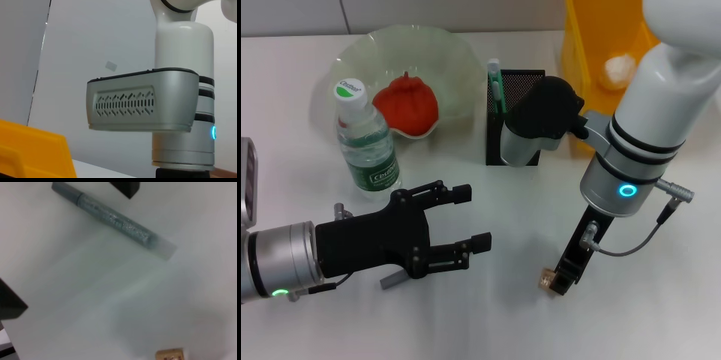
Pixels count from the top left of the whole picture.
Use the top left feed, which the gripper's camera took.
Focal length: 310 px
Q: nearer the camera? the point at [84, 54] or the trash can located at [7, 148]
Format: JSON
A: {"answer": "trash can located at [7, 148]"}
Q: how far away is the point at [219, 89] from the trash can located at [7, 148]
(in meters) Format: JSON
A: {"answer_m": 2.769}
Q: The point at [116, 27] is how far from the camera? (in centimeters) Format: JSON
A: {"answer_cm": 87.3}
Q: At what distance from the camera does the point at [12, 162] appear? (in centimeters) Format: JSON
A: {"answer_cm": 35.6}
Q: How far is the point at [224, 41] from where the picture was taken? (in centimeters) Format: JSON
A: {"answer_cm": 289.0}
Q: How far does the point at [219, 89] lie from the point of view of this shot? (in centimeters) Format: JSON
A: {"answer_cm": 292.3}
